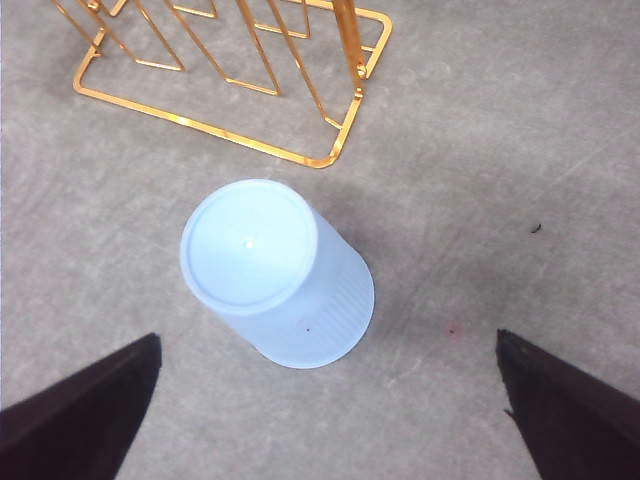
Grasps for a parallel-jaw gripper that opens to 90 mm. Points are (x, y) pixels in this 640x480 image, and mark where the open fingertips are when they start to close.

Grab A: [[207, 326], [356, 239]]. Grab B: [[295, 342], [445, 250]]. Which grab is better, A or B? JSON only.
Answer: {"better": "A", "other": "finger_hits_object"}

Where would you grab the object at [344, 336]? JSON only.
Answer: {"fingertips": [[219, 343], [343, 212]]}

